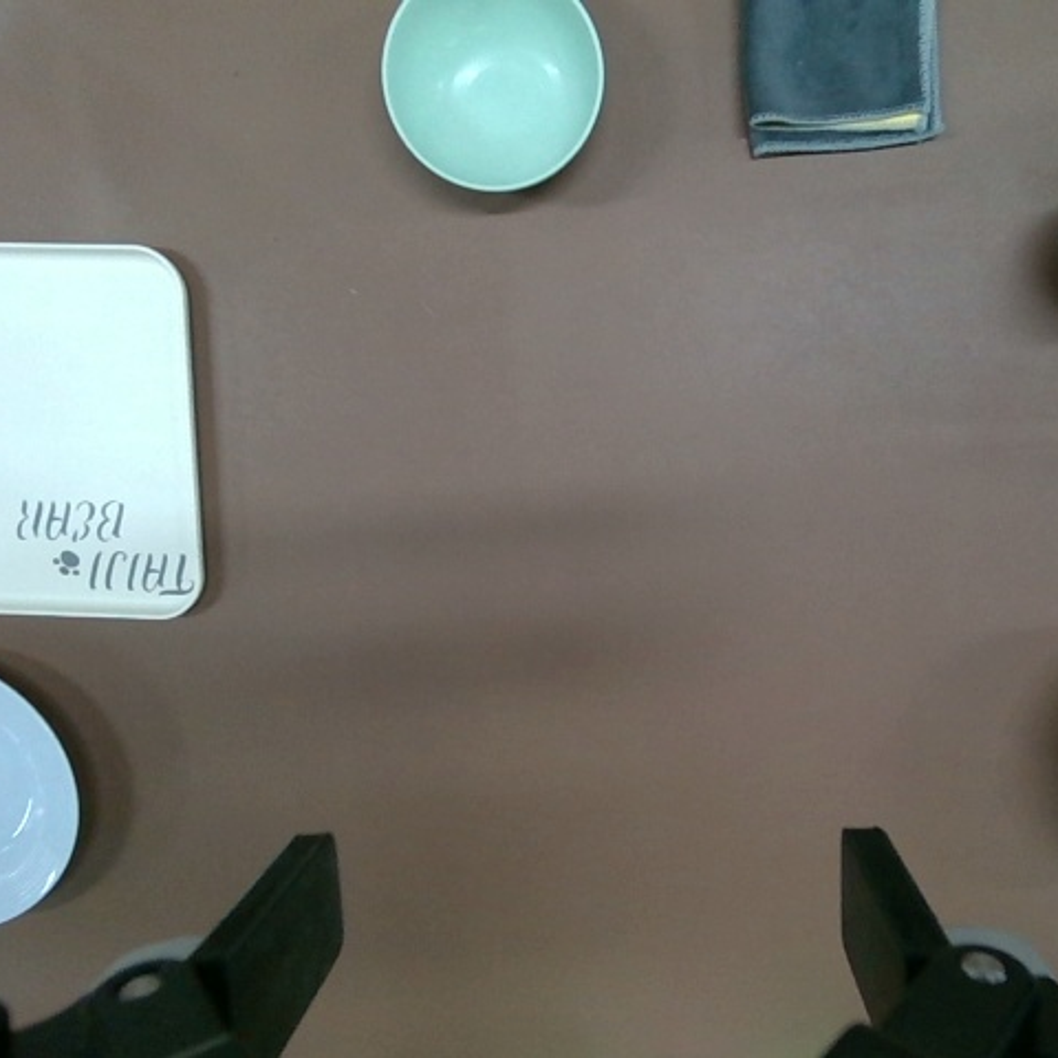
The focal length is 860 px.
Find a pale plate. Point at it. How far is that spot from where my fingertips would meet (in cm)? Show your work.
Where the fingertips would meet: pixel (592, 843), depth ≈ 16.4 cm
Pale plate: pixel (67, 468), depth ≈ 61.5 cm
Ahead = object depth - fingertip depth = 61.5 - 16.4 = 45.1 cm
Right of the fingertips ≈ -41.2 cm
Down from the fingertips ≈ -10.6 cm
Distance = √(ahead² + right² + down²) = √(45.1² + (-41.2)² + (-10.6)²) = 62.0 cm
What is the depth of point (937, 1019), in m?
0.094
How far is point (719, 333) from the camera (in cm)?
57.9
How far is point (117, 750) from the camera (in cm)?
65.2
